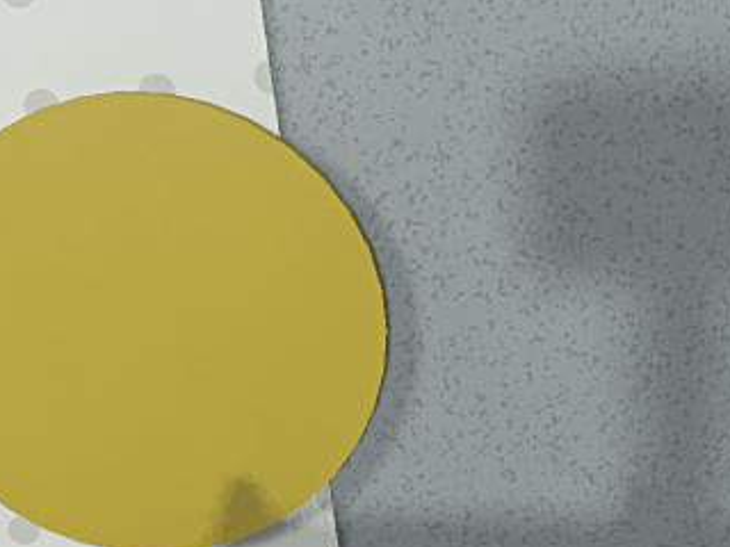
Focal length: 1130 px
the coaster located at [142, 322] depth: 21.0cm
lens-to-point at [270, 260] distance: 20.7cm
camera range to the point at [334, 461]: 22.0cm
range the point at [445, 299] to the coaster located at [142, 322]: 5.7cm
depth reading for the point at [231, 178]: 20.2cm
real distance the point at [334, 461] to the point at [284, 71]: 7.5cm
spatial distance the point at [270, 260] to the point at [231, 178]: 1.7cm
camera-to-point at [284, 71] distance: 20.2cm
